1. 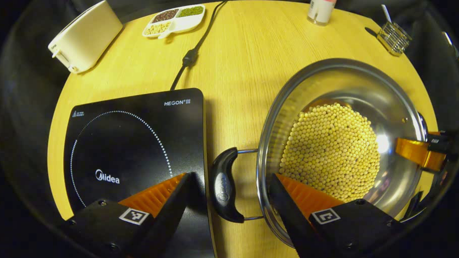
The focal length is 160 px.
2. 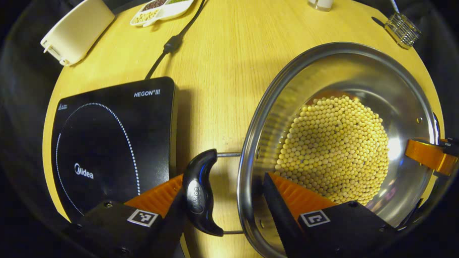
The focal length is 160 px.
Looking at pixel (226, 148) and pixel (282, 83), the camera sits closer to pixel (282, 83).
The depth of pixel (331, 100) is 16.2 centimetres.
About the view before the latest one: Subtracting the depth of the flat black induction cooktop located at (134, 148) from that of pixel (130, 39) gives 14.2 centimetres.
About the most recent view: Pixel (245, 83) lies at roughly 20.4 centimetres from the camera.
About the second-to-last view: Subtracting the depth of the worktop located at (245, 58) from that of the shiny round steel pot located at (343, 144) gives -6.9 centimetres.
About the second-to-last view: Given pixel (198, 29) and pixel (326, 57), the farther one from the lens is pixel (198, 29).
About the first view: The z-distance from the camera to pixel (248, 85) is 24.5 centimetres.
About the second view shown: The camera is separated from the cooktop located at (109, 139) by 14.5 centimetres.
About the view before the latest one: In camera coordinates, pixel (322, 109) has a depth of 20.6 centimetres.
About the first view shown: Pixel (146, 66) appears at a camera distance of 27.4 centimetres.
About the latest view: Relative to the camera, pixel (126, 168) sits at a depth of 13.8 centimetres.
